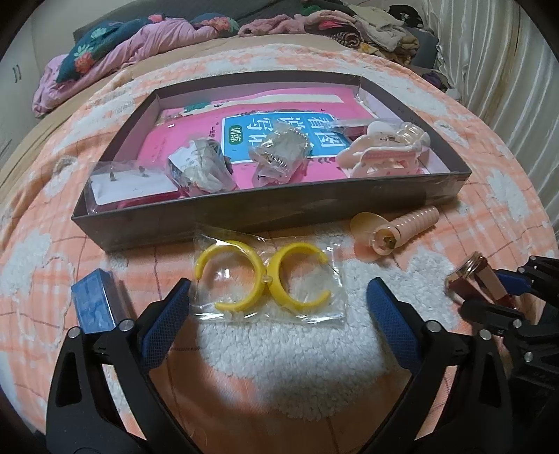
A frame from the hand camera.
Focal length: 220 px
Taking depth into account, the spot at pixel (181, 175) and the spot at pixel (298, 57) are 54.9 cm apart.
The depth of the spot at pixel (298, 57) is 45.9 cm.
In the depth comparison of the spot at pixel (181, 175) and the spot at pixel (232, 132), the closer one is the spot at pixel (181, 175).
The direct distance between the spot at pixel (432, 197) and the spot at pixel (371, 146) works out to 6.4 cm.
The vector from the spot at pixel (241, 393) to the spot at pixel (335, 90) has a length of 35.1 cm.
The spot at pixel (371, 146) appears at a camera distance of 14.0 cm.
In this image, the depth of the spot at pixel (241, 393) is roughly 8.3 cm.
